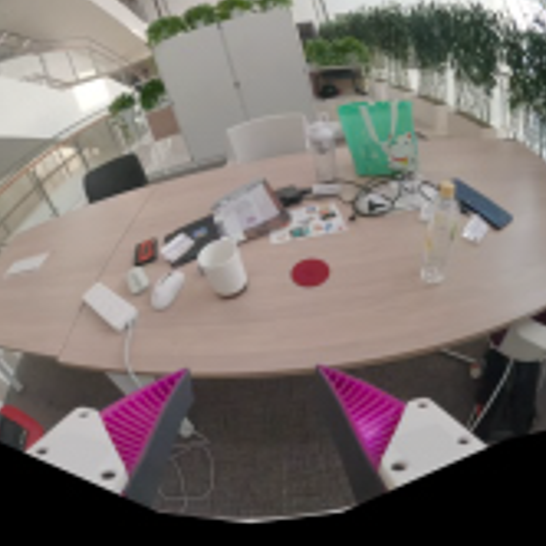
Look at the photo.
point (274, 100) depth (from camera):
9.0 feet.
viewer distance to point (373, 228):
2.4 feet.
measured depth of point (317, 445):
3.4 feet.
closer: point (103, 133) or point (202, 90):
Point (202, 90).
